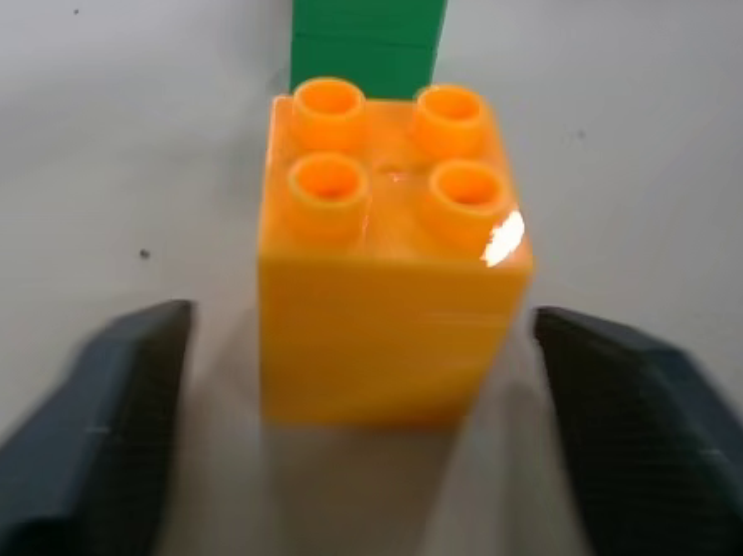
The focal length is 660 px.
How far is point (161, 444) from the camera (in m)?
0.09
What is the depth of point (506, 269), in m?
0.08
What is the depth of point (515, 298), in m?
0.08
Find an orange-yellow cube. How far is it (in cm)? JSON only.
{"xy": [398, 261], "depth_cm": 7.7}
